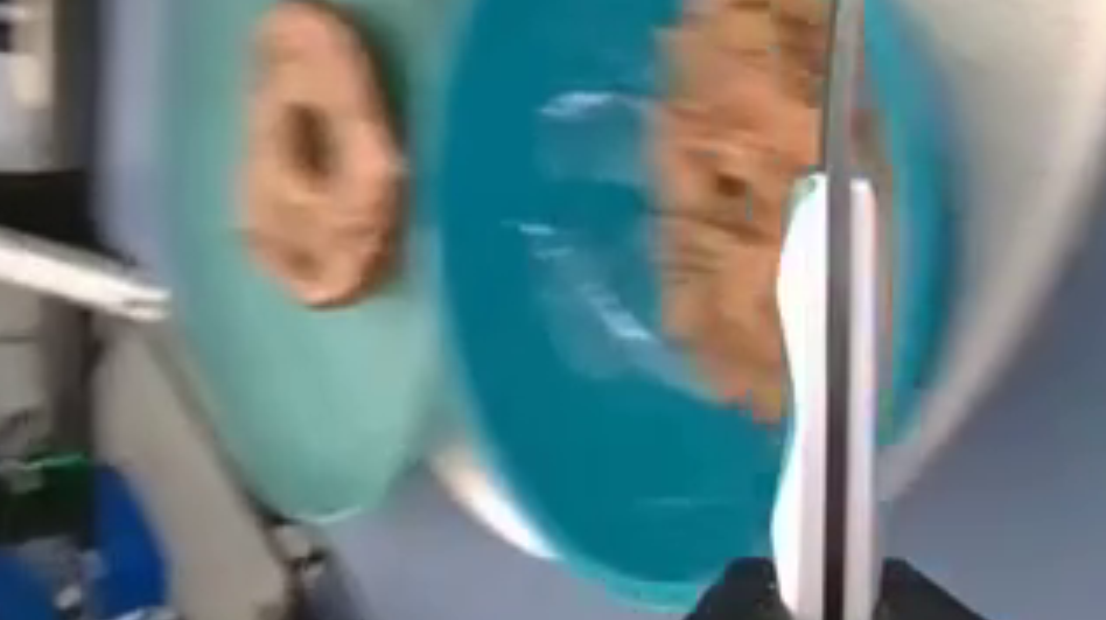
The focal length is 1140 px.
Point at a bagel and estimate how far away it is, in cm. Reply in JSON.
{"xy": [327, 169], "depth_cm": 41.1}
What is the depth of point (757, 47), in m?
0.222
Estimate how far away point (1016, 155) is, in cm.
22.1
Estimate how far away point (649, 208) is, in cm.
27.6
